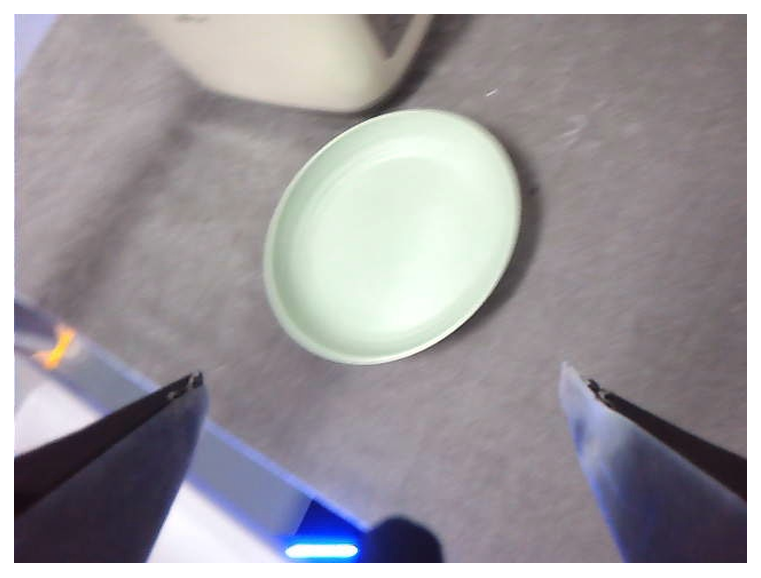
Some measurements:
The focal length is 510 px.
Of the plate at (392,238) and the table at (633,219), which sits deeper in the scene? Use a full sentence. Comparing the plate at (392,238) with the table at (633,219), the object at greater depth is the plate.
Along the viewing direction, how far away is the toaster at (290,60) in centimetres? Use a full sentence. The range from the camera to the toaster at (290,60) is 39 cm.
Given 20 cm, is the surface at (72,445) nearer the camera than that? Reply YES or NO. YES
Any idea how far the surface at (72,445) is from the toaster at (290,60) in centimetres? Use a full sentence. The estimated distance from the toaster at (290,60) to the surface at (72,445) is 36 cm.
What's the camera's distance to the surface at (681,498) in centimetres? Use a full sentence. The photo places the surface at (681,498) at a depth of 9 cm.
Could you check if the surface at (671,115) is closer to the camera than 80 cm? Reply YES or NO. YES
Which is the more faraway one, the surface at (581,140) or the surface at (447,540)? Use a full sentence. When the surface at (581,140) and the surface at (447,540) are compared by camera distance, the farther is the surface at (581,140).
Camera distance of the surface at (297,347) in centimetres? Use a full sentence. The camera sees the surface at (297,347) at a depth of 40 cm.
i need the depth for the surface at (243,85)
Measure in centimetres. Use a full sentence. Seen from the camera, the surface at (243,85) lies at a depth of 47 cm.
